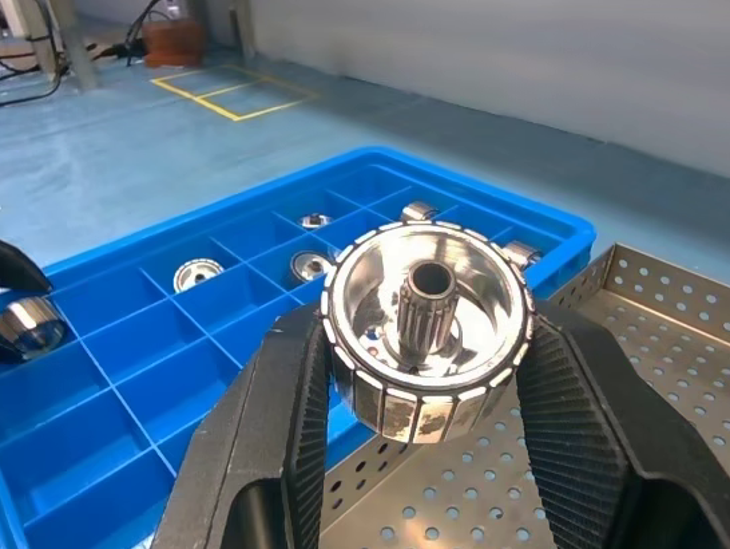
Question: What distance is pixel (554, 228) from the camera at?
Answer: Close to 0.37 m.

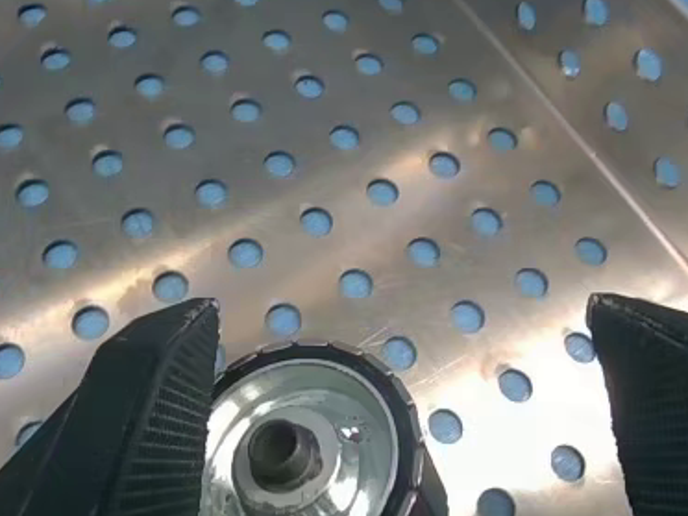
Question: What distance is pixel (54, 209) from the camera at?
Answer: Close to 0.15 m.

